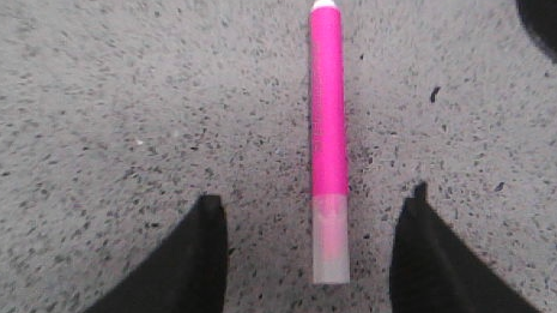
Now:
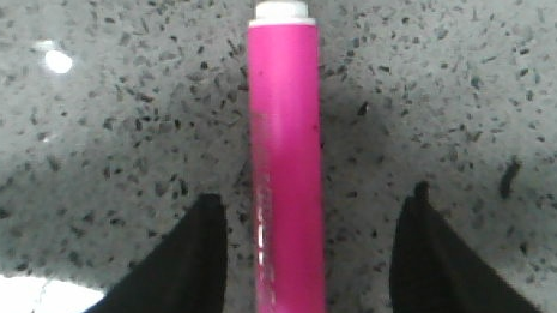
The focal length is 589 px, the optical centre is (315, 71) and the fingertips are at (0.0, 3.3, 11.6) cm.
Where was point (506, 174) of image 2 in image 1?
[432, 92]
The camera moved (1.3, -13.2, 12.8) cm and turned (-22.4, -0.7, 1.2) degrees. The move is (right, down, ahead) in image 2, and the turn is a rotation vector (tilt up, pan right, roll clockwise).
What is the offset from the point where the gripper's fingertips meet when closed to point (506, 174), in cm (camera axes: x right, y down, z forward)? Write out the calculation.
Match in image 1: (432, 92)
Lens distortion: small
Without the rotation = (432, 92) rotated by (22.4, 0.7, -1.2) degrees = (446, -151)
Disparity in y = -151 - 174 = -325 px
Pixels from centre = -151 - 71 = -222 px
Depth = (focal length * move down - pixels from centre * move ahead) / disparity = (589 * (-13.2) - (-222) * 12.8) / (-325) = (-7774.8 - (-2841.6)) / (-325) = -4933.2 / (-325) = 15.2 cm
Right of the camera = (x - centre x) * depth / focal length = (506 - 315) * 15.2 / 589 = 4.9 cm
Down from the camera = (y - centre y) * depth / focal length = (174 - 71) * 15.2 / 589 = 2.7 cm
From the fingertips = (right, down, depth) - fingertips = (4.9, 2.7, 15.2) - (0.0, 3.3, 11.6) = (4.9, -0.6, 3.6) cm
If I closed now, would that point be between the fingertips? no
